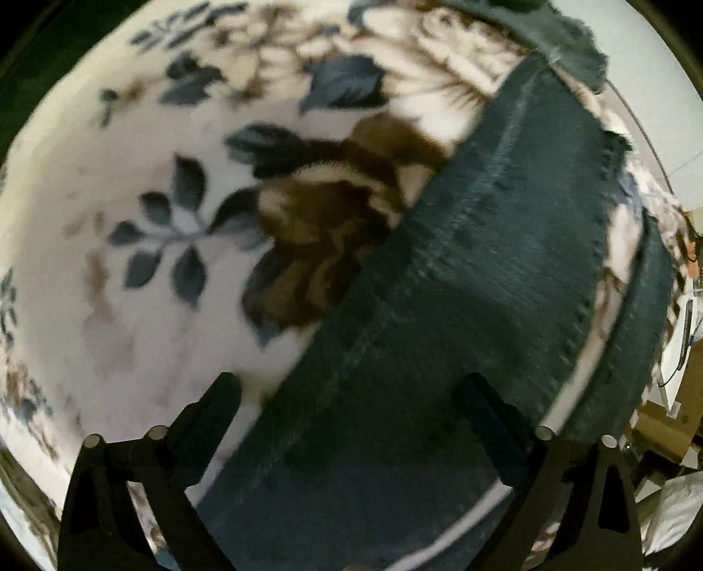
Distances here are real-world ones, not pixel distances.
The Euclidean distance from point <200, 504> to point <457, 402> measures fourteen centimetres.
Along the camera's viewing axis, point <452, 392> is nine centimetres out.
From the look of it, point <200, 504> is nine centimetres from the camera.
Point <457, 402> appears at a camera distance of nine centimetres.
